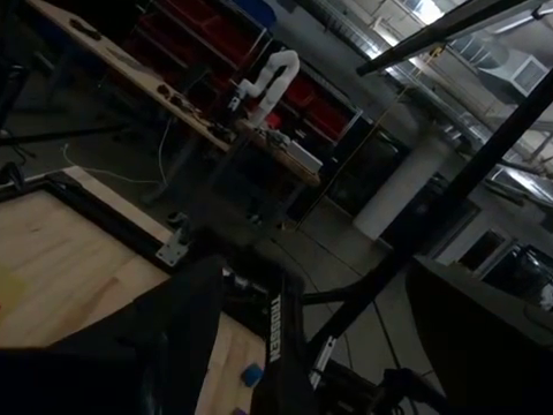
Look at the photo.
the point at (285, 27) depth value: 4.63 meters
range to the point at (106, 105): 4.01 meters
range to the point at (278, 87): 2.63 meters
